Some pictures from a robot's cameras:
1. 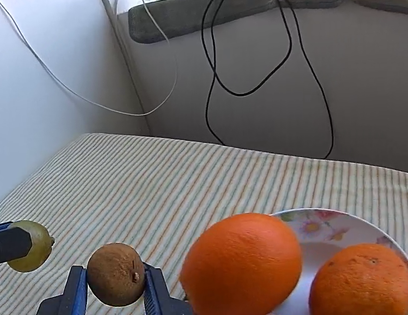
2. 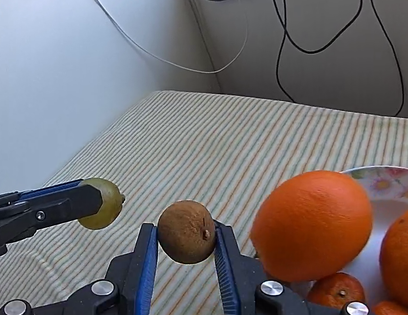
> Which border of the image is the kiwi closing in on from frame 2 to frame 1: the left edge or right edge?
left edge
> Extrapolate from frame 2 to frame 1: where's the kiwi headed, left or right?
left
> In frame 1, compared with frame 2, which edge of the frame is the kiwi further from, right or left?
right
